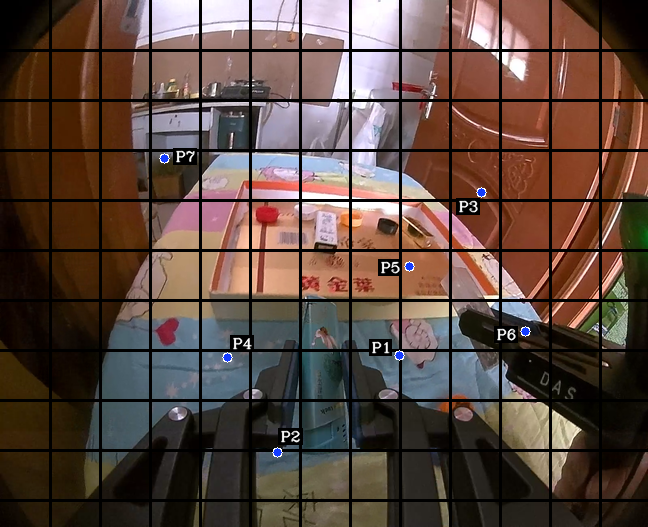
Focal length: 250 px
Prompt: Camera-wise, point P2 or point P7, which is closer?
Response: I'd say point P2.

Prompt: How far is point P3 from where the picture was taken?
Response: Around 64.9 cm.

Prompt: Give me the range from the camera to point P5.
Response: About 29.0 cm.

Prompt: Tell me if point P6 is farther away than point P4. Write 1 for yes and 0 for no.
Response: 0

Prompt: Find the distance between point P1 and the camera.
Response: It's roughly 19.9 cm from the lens.

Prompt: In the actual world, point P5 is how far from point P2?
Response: It comes to 24.5 cm.

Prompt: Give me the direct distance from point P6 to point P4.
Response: Somewhere around 20.0 cm.

